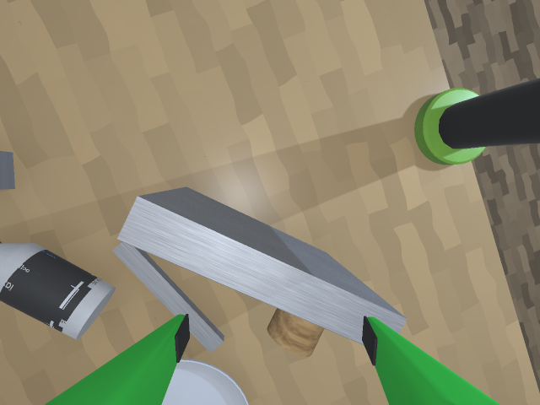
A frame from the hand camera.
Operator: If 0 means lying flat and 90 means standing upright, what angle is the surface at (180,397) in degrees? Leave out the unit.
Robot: 0
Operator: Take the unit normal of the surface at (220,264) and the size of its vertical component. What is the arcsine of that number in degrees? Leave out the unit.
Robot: 90
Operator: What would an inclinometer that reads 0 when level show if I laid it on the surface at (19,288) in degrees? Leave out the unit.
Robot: 7
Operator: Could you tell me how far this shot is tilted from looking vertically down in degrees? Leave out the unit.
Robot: 8
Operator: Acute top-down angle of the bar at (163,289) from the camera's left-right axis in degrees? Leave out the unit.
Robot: 50
